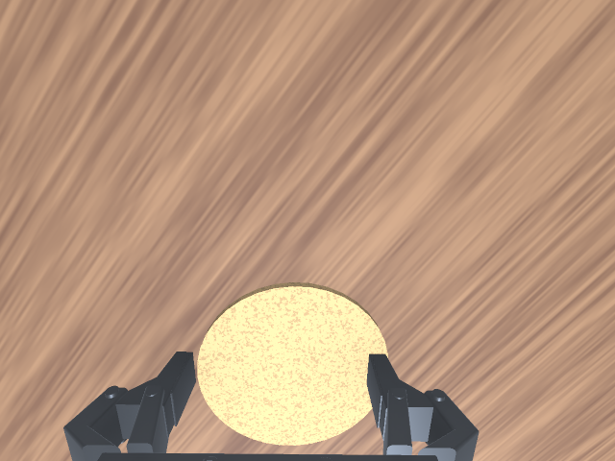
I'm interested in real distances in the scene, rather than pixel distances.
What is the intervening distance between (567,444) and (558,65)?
0.194 metres

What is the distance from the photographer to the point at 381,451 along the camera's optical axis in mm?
171

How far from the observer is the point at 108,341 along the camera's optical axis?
143mm

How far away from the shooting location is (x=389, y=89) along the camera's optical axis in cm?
11.8

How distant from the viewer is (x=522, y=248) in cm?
14.0

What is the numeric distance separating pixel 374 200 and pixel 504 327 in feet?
0.296

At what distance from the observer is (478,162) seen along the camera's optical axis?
0.420ft

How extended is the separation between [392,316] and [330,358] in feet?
0.113

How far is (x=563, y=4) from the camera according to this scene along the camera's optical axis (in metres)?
0.113

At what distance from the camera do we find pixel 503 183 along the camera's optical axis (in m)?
0.131

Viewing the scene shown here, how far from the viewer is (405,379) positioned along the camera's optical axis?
0.158 m

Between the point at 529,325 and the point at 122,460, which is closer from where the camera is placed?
the point at 122,460

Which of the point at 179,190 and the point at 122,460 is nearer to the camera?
the point at 122,460

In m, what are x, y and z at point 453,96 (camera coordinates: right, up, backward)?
(0.055, 0.050, -0.120)

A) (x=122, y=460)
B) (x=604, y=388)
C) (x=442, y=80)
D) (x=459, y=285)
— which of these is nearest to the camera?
(x=122, y=460)

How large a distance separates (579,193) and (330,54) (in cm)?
11.8

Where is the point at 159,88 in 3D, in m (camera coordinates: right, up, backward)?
(-0.053, 0.051, -0.114)
